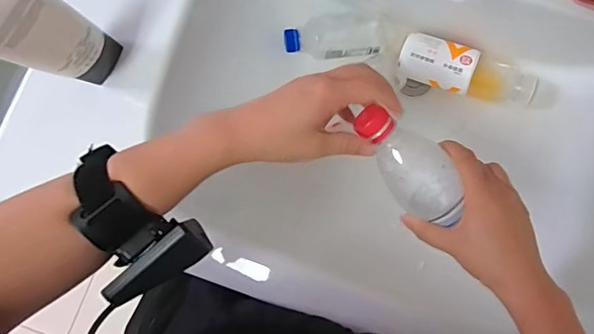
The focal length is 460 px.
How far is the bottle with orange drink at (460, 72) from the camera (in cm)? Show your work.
Opposite edges: (400, 50), (536, 91)
True span ~ 19.8 cm
Span in the image = sqrt((536 - 400)**2 + (91 - 50)**2) = 142 px
Depth = focal length * true span / span in the image = 460 * 19.8 / 142 = 64.1 cm
